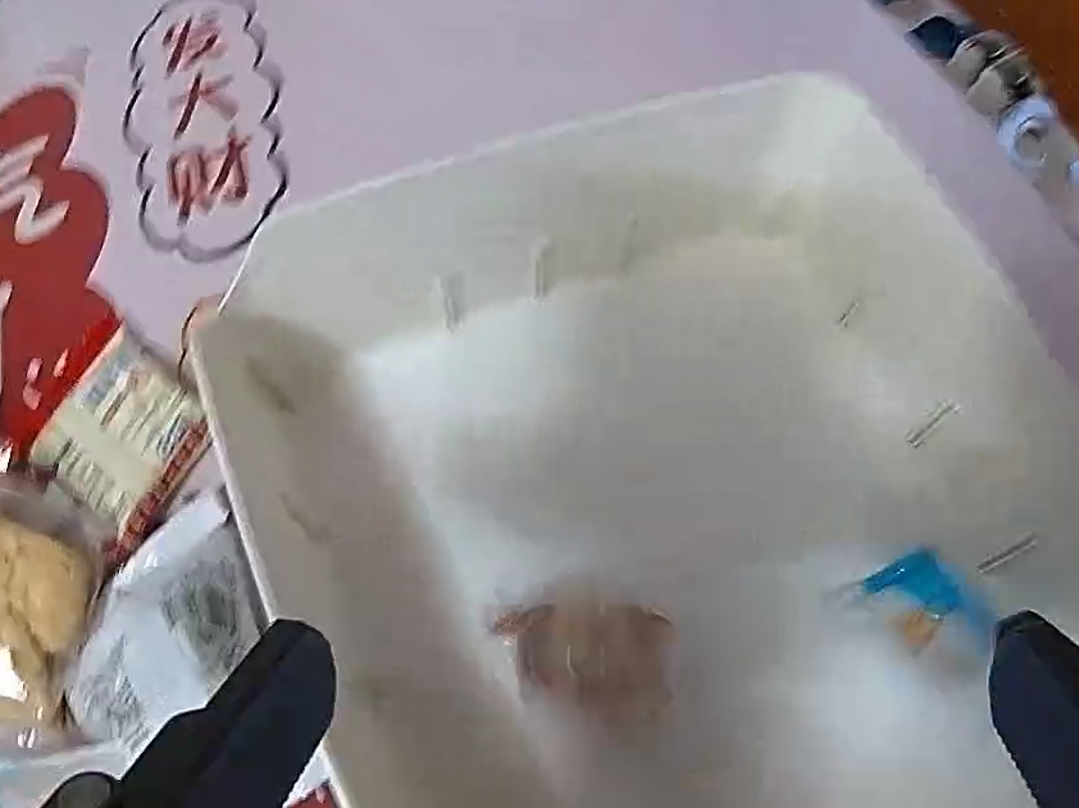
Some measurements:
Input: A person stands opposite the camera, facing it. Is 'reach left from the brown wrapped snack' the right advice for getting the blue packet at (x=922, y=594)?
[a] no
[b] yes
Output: b
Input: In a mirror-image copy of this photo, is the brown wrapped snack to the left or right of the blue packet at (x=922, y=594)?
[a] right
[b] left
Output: a
